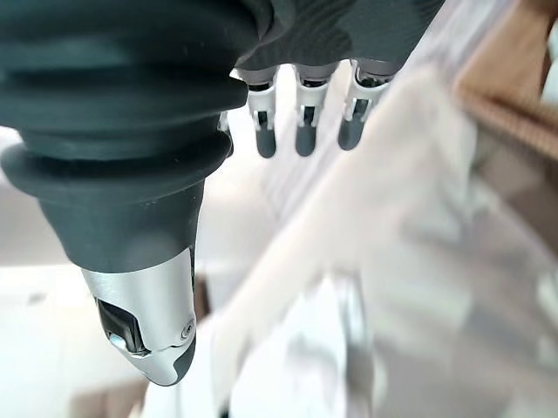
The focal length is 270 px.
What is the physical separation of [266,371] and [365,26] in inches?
12.86

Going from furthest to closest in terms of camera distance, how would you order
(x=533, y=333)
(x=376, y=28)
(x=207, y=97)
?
(x=533, y=333) > (x=376, y=28) > (x=207, y=97)

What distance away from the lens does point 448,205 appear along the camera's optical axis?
365 mm

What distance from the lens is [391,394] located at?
0.901 ft

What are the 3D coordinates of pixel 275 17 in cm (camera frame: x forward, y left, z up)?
(6.9, -0.3, 5.1)

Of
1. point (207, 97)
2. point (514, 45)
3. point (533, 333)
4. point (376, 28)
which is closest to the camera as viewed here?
point (207, 97)

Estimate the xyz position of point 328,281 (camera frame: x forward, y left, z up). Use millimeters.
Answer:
(334, -76, -73)

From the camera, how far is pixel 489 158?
376 mm

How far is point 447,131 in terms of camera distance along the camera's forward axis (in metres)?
0.401

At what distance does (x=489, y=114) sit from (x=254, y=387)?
1.548 ft

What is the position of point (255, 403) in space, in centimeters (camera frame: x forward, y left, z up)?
(31.8, 1.2, -21.1)

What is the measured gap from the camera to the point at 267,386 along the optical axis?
0.308 metres

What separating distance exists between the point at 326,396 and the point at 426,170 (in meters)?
0.309

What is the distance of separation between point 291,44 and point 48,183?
0.086 metres

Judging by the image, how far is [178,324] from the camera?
0.261ft

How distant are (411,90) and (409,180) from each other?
0.595 feet

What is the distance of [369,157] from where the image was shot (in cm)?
40.4

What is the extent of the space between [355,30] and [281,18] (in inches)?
1.26

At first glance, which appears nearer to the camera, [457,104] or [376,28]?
[376,28]

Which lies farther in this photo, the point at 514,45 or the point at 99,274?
the point at 514,45

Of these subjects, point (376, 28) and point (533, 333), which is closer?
point (376, 28)

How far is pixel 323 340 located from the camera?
304 millimetres

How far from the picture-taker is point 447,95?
428 mm
